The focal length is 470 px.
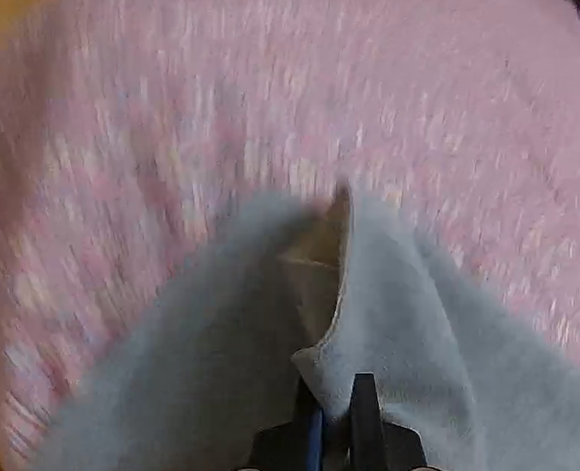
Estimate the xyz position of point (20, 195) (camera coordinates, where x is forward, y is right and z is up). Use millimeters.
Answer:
(155, -101, 16)

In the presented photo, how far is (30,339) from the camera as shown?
0.14 m

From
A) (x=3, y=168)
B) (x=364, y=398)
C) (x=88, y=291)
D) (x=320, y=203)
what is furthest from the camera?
(x=3, y=168)

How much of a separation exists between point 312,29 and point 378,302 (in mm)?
169

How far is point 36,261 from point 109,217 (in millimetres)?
31

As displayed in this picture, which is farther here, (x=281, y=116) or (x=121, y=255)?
(x=281, y=116)

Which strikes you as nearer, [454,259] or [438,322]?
[438,322]

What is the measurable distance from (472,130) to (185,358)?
0.683 ft

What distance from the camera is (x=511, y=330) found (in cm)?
16.3

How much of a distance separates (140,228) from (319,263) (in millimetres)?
66

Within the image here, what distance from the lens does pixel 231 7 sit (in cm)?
21.4

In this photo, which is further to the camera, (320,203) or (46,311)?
(320,203)

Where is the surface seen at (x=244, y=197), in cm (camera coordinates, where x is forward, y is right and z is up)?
(16.6, -1.6, 1.3)

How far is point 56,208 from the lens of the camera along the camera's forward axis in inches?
6.00

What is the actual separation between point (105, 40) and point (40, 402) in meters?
0.14

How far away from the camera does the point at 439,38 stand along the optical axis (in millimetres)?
325

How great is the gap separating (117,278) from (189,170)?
46mm

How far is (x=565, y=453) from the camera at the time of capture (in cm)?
14.9

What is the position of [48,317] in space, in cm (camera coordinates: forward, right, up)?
(14.5, -8.4, -2.7)

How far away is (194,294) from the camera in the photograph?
0.15 m

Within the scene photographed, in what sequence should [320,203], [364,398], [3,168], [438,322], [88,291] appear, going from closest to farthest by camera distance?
[364,398]
[438,322]
[88,291]
[320,203]
[3,168]

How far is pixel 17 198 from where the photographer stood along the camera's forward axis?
15.7cm

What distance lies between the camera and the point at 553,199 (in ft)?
0.88
